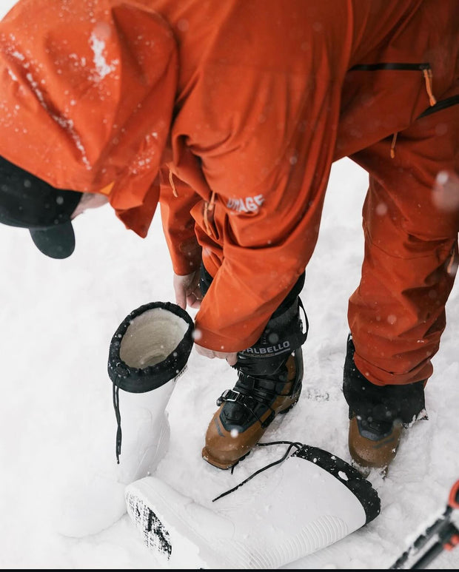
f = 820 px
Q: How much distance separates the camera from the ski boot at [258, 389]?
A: Around 4.8 ft
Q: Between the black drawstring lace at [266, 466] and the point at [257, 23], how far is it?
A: Around 2.5 ft
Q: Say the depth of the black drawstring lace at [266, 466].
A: Around 4.7 ft
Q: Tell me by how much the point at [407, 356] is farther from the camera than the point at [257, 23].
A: Around 1.1 ft
